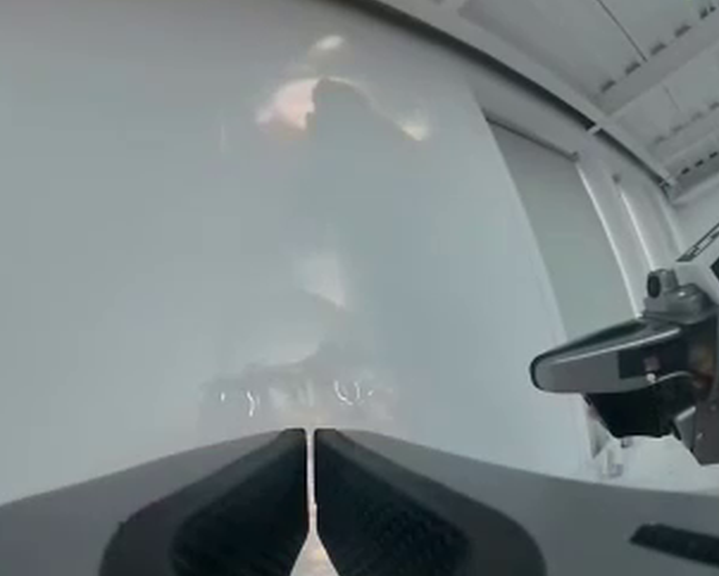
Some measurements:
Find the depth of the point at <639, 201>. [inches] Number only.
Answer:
119.7
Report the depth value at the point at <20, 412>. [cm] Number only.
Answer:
39.8
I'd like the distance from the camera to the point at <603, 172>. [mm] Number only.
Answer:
2398
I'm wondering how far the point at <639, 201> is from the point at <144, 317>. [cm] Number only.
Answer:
407.7
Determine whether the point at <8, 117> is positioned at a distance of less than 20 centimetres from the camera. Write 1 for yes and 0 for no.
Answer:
0
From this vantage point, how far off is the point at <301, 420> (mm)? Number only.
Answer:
650
